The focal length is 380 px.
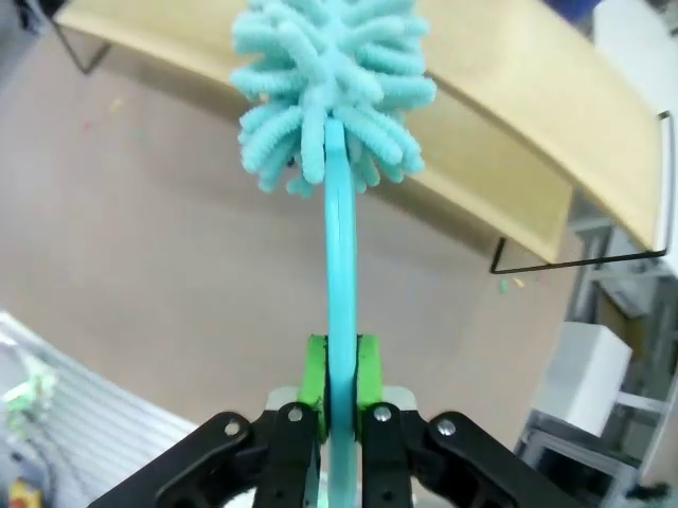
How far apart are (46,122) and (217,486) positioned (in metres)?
0.698

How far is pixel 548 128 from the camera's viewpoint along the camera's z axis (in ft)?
0.937

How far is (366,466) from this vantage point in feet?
0.267

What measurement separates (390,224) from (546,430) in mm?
1531

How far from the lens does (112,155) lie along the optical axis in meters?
0.523

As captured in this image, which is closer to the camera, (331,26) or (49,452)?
(331,26)

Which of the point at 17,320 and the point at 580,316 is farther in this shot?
the point at 580,316

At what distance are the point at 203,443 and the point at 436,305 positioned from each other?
568 mm

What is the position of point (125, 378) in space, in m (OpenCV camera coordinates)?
(-0.328, 0.181, 0.506)

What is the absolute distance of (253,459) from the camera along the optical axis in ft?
0.300

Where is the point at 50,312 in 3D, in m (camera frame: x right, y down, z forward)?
(-0.461, 0.083, 0.484)

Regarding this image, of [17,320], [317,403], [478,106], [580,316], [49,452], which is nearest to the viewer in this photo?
[317,403]

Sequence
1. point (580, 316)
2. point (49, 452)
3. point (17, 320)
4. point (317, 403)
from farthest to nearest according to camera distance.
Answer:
point (580, 316) > point (49, 452) > point (17, 320) > point (317, 403)

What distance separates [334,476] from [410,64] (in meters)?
0.145

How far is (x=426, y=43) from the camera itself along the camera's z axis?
0.264 m

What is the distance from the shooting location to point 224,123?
565 millimetres

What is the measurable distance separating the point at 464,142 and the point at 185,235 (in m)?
0.419

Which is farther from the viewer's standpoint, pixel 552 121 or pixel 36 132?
pixel 36 132

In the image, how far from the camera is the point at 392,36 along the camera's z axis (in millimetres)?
104

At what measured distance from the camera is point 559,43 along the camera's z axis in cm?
30.4

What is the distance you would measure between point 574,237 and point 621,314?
5.269 ft

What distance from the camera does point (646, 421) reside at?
1.729 m

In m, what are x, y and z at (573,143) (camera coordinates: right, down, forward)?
(0.214, -0.107, 0.292)
